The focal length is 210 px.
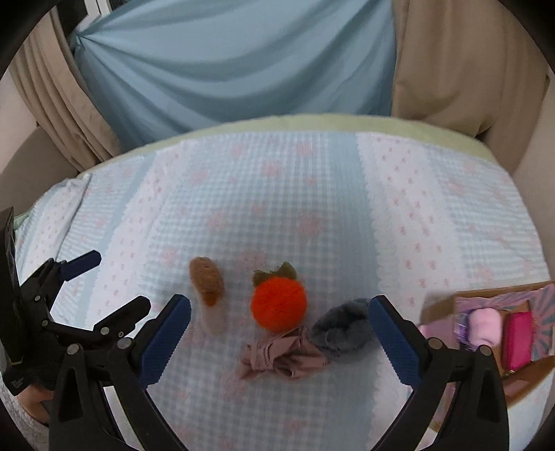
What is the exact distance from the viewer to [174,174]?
1.568ft

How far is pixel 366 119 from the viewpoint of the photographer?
482 mm

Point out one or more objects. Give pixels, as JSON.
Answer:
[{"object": "box", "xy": [500, 298]}]

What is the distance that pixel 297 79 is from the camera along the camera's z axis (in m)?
0.601

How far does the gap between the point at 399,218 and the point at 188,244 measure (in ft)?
1.242

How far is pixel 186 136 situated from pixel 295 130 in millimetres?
355

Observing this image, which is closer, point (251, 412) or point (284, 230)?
point (251, 412)

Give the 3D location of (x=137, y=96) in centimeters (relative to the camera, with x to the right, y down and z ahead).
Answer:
(-61.5, -62.2, 63.0)

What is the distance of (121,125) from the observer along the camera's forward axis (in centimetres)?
74.8

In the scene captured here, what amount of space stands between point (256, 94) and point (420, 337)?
2.773 ft

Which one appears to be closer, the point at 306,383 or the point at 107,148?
the point at 306,383

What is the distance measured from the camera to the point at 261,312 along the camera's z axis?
0.247 metres

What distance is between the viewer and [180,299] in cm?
9.9

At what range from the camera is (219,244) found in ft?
1.166

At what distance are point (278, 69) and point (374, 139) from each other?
44.7 cm

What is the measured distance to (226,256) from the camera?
0.342 metres

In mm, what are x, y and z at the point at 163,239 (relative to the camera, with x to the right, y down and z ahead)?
(-225, 5, 383)

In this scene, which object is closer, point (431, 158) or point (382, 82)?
point (431, 158)
